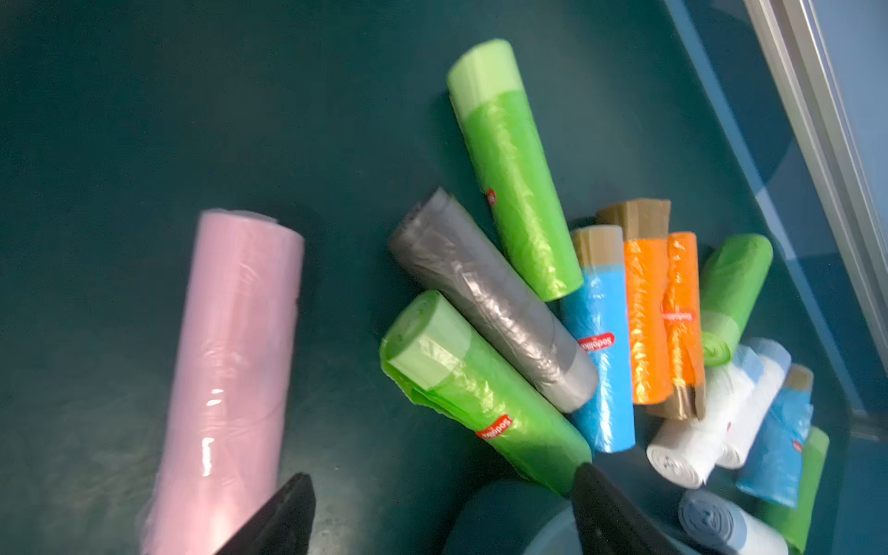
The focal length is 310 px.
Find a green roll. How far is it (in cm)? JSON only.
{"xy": [488, 99], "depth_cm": 17.6}
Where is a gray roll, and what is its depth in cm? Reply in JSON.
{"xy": [439, 245], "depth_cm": 15.2}
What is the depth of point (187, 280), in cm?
14.0
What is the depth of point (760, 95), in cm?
33.1
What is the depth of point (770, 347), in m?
0.329
